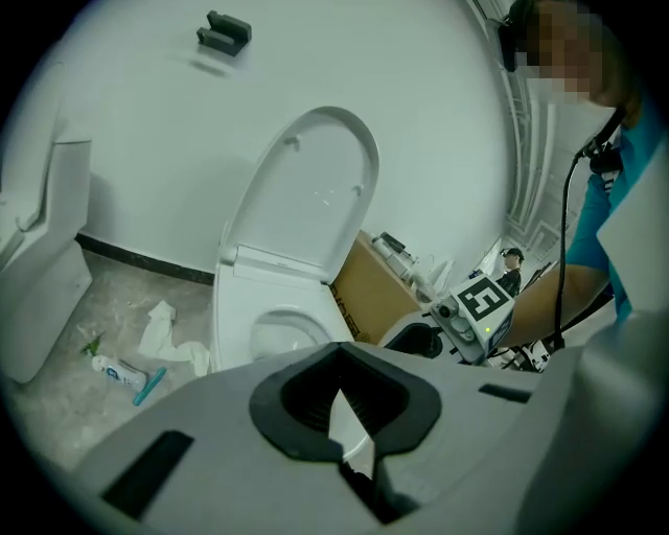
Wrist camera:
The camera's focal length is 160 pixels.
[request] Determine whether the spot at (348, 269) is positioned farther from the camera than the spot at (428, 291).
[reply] yes
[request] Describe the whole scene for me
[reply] A fisheye view from a gripper shows a white toilet with its lid up against a plain white wall, with another white fixture at the left. Crumpled white paper or cloth, a bottle and a blue-green item lie on the grey floor. On the right, a person in a blue shirt is near a device with a black and white square marker, with a cardboard box behind it.
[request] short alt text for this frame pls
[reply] Wrist camera view of a toilet with its lid raised
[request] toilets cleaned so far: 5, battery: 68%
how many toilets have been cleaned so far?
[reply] 5 toilets
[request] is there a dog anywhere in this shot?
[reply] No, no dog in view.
